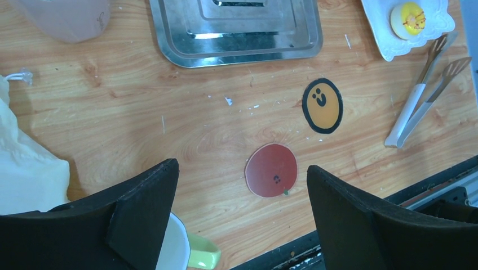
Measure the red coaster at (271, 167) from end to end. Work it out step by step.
Actual size ≈ 7.9 cm
Edges: (271, 143), (271, 197)
Size in the image = 197 - 143 = 54 px
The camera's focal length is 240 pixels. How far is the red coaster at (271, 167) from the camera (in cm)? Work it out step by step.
Distance from the camera = focal length * actual size / size in the image = 240 * 7.9 / 54 = 35.1 cm
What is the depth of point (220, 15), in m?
0.34
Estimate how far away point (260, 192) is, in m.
0.35
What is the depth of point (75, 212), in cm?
6.5
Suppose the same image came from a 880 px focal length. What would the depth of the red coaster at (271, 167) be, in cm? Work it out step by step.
Distance from the camera = focal length * actual size / size in the image = 880 * 7.9 / 54 = 128.7 cm
